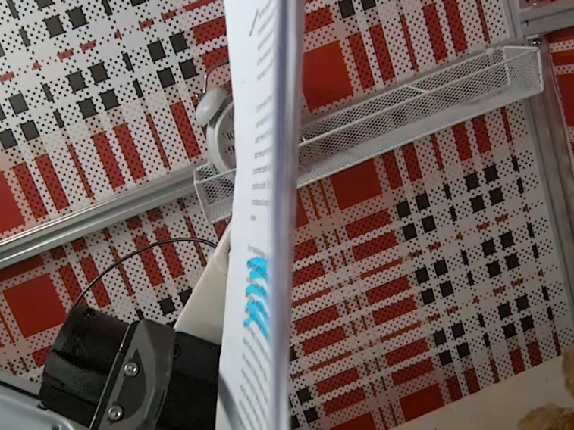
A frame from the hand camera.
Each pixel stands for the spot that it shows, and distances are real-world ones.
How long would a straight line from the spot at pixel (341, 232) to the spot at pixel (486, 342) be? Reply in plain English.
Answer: That's roughly 29.4 cm.
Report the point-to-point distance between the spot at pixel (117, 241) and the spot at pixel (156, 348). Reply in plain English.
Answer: Straight line: 48.1 cm.
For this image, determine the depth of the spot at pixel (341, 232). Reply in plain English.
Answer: 75.4 cm from the camera.
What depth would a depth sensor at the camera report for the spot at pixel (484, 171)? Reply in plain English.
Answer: About 76.9 cm.
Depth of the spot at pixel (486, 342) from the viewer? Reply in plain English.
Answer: Looks like 82.0 cm.
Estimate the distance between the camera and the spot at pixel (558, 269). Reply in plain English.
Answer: Roughly 81.6 cm from the viewpoint.
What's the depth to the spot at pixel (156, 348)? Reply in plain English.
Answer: Estimated at 25.9 cm.
